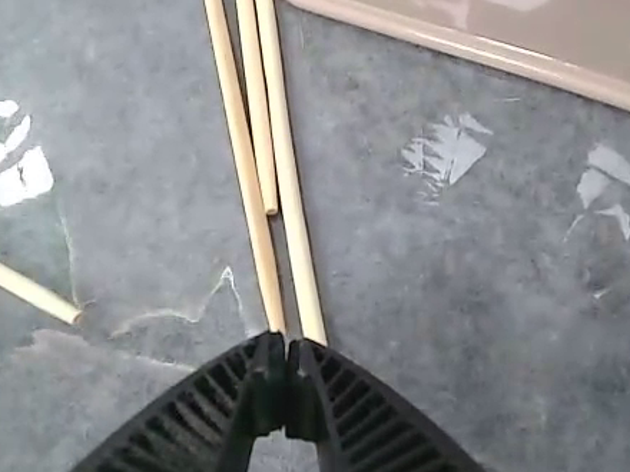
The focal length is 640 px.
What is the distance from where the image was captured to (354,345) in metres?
0.174

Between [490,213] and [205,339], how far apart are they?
0.087 metres

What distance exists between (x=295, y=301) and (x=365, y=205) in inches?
1.36

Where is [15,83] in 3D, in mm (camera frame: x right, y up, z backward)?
(-102, 52, -226)

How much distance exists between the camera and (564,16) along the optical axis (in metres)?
0.166

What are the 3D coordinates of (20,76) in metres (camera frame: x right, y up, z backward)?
(-0.100, 0.054, -0.227)

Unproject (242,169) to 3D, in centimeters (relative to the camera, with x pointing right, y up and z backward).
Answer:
(-2.2, 2.0, -19.4)

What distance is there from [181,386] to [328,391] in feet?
0.084

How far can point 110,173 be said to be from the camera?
0.206 metres

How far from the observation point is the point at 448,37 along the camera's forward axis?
19.4cm

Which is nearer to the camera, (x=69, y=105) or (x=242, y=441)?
(x=242, y=441)

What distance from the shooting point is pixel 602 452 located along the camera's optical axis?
0.503 feet

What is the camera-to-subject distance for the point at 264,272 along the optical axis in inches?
7.14

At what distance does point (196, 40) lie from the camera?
0.716 ft

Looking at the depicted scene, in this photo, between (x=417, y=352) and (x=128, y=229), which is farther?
(x=128, y=229)

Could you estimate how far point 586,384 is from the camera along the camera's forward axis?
0.524 ft

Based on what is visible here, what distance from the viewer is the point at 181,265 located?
0.191 metres

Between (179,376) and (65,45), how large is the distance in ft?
0.410

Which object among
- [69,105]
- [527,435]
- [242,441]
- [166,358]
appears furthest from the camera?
[69,105]

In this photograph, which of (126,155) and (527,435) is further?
(126,155)

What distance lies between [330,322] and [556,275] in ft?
0.204

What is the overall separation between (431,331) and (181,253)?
0.251 feet

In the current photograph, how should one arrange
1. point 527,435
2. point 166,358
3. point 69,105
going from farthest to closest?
1. point 69,105
2. point 166,358
3. point 527,435
